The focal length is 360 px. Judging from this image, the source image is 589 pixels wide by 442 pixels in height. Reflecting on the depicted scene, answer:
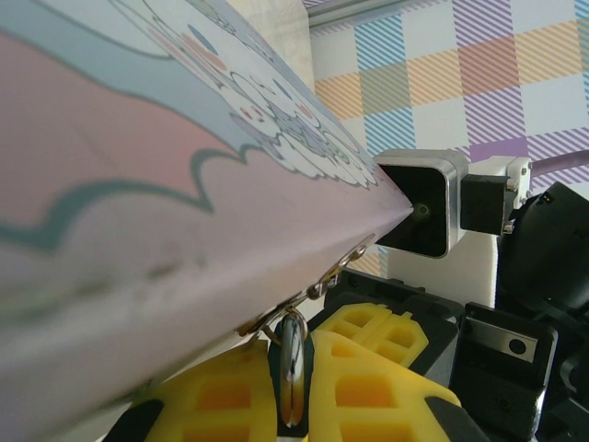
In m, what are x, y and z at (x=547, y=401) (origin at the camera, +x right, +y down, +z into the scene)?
(0.144, 0.100, 0.199)

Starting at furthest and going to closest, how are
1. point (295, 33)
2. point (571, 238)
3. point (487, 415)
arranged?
point (295, 33) > point (571, 238) > point (487, 415)

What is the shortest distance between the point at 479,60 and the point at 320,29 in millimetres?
298

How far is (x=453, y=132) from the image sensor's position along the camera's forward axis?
2.097 ft

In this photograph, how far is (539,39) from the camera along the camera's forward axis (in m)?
0.595

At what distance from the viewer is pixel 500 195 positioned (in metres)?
0.138

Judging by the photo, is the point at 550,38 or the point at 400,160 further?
the point at 550,38

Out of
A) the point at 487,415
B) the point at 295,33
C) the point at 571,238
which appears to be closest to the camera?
the point at 487,415

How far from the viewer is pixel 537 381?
141mm

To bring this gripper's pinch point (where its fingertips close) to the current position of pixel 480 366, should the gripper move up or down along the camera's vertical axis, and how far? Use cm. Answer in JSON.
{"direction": "down", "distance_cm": 2.7}

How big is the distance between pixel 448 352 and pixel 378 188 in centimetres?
6.4

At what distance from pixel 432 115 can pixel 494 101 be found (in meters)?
0.103

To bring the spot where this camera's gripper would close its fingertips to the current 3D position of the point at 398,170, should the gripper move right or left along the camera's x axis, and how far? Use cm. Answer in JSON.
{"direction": "right", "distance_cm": 4.5}

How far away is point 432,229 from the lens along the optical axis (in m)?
0.152

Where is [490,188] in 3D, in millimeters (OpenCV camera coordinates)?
(78, -13, 139)

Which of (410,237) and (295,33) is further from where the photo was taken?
(295,33)

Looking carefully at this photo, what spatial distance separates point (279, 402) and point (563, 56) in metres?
0.750

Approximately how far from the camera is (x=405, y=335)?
0.137 meters

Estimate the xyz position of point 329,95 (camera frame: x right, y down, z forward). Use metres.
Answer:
(0.080, -0.250, 0.711)

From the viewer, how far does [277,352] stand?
0.079m

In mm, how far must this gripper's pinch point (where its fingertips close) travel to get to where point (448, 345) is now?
66

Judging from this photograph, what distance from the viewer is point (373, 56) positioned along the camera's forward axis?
0.684m

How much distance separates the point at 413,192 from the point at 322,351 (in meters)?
0.093

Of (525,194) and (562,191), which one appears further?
(562,191)

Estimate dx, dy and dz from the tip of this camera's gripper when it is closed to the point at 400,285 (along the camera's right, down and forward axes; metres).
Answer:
(0.052, -0.005, 0.079)

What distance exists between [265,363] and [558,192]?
196mm

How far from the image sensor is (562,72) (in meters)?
0.585
